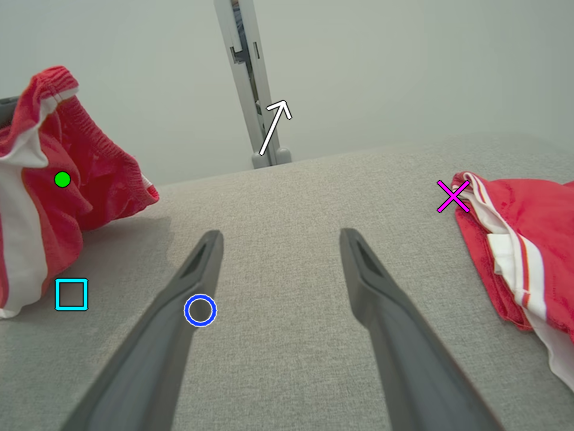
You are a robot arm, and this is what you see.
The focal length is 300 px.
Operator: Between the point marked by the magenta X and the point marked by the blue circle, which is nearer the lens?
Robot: the point marked by the blue circle
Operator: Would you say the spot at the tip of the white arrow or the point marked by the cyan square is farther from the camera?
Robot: the spot at the tip of the white arrow
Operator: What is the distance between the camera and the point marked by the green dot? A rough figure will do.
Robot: 237 millimeters
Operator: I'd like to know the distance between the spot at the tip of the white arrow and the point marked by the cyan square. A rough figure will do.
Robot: 631 millimeters
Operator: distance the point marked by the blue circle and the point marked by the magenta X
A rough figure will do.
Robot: 326 millimeters
